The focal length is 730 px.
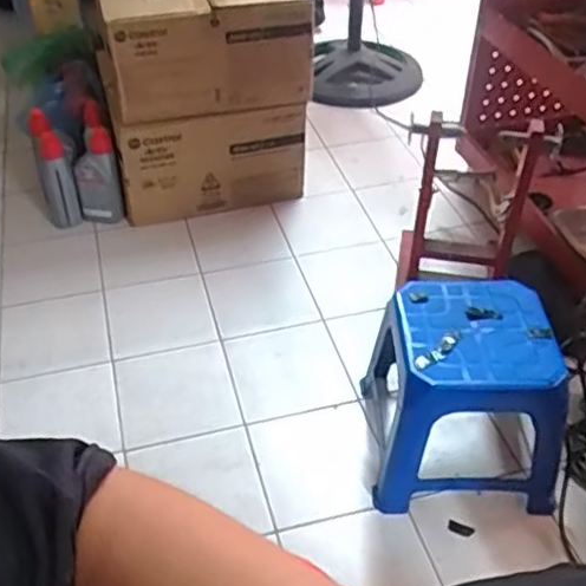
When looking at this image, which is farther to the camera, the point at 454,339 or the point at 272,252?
the point at 272,252

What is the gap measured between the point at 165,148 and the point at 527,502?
1.014 meters

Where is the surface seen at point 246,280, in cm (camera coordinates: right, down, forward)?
(-10.0, -2.7, 155.3)

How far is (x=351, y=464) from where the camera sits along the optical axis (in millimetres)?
1291

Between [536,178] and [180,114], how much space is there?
86.0cm

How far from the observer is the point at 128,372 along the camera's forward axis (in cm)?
134.2

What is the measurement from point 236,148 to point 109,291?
0.434 m

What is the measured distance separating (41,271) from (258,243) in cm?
48.1

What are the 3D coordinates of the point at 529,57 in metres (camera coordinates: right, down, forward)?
(0.569, -0.567, 1.748)

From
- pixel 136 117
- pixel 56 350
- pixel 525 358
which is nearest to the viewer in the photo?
pixel 525 358

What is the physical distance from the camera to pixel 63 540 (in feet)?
0.901

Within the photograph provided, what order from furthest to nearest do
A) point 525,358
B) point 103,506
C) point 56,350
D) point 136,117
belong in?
point 136,117 → point 56,350 → point 525,358 → point 103,506

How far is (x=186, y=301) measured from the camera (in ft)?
4.963

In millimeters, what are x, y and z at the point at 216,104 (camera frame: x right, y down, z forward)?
(-165, -408, 1556)

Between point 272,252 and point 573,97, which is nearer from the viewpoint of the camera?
point 272,252

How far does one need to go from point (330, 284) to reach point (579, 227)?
0.552 m

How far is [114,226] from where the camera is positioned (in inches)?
66.31

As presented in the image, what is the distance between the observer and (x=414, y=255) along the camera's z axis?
1482 millimetres

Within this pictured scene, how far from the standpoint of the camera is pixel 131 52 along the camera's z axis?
1424 mm

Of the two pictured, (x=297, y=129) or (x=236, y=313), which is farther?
(x=297, y=129)

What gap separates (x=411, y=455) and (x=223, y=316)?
54.0 cm

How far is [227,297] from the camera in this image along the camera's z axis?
59.37 inches

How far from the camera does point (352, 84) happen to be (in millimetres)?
2224
